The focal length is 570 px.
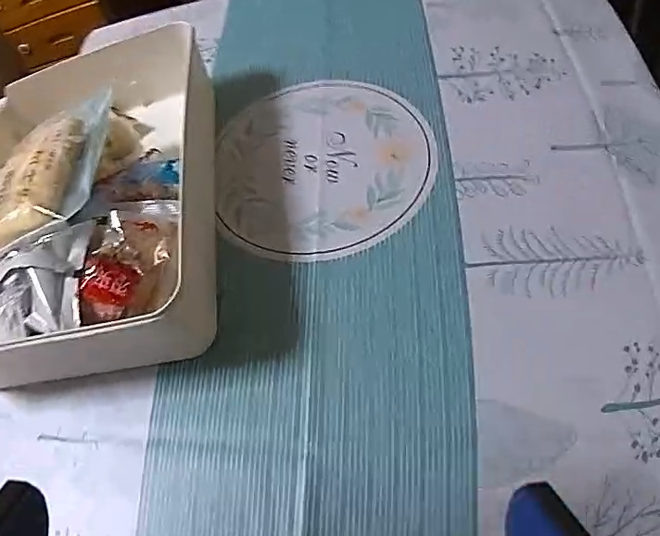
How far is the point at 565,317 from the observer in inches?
15.21

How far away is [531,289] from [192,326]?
0.24 meters

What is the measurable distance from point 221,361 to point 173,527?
127mm

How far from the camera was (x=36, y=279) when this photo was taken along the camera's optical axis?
0.36 meters

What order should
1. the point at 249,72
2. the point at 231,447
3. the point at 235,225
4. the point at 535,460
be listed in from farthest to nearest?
the point at 249,72, the point at 235,225, the point at 231,447, the point at 535,460

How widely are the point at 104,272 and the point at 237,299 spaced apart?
0.11m

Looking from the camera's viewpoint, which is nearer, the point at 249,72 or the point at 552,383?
the point at 552,383

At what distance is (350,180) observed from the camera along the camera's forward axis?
1.566 feet

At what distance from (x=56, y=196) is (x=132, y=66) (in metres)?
0.21

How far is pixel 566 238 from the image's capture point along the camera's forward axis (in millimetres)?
418

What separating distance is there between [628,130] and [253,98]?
36.2 centimetres

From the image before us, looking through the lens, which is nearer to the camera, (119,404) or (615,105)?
(119,404)

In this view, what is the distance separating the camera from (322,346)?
40.5 cm

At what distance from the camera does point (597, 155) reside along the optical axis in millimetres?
453

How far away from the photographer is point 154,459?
380mm

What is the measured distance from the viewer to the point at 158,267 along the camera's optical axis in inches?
15.39

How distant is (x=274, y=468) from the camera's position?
364 mm

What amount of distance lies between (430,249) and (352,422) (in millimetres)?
145

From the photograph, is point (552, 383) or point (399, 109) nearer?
point (552, 383)

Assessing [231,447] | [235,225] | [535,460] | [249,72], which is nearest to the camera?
[535,460]

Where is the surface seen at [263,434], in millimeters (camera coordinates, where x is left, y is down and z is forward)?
(45, 115, 378)

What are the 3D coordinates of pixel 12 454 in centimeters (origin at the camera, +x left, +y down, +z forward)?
(26.1, 15.0, 39.8)

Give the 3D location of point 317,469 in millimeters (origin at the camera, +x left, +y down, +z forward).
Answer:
(7, 133, 360)
